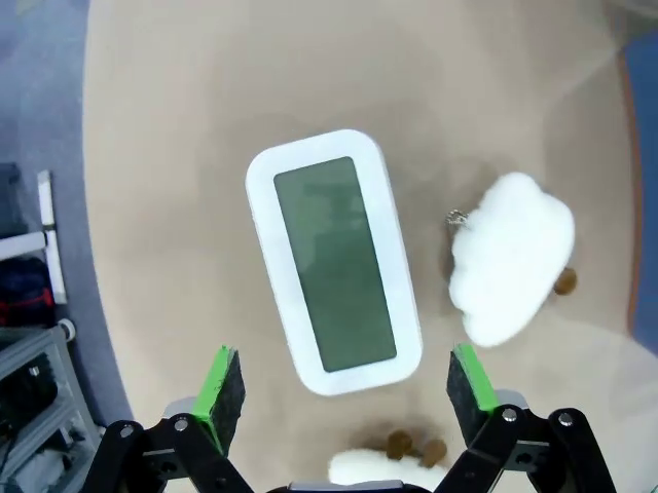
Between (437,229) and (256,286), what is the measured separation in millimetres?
121

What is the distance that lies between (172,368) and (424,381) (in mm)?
182

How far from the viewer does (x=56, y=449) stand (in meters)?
1.11

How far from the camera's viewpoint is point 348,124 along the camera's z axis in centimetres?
21.9

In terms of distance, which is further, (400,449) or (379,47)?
(400,449)

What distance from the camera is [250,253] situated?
0.23m

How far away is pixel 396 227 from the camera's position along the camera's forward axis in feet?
0.60

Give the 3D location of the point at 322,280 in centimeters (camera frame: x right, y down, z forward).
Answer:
(-0.3, 1.5, 18.7)

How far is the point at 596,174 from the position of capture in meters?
0.22

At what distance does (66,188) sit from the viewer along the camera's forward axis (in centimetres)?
107.2

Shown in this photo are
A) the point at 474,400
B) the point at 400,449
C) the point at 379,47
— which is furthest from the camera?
the point at 400,449

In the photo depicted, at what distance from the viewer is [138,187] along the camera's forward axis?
0.23 m

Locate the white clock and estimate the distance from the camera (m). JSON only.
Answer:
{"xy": [334, 263], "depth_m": 0.186}

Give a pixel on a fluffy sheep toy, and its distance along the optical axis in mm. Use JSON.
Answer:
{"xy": [511, 257], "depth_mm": 190}

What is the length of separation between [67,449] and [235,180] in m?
1.64

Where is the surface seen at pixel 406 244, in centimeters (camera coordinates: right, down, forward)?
(5.0, -0.4, 23.0)

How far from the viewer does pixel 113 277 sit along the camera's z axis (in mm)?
238

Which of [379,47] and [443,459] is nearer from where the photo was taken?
[379,47]

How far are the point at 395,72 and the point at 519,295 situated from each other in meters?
0.15
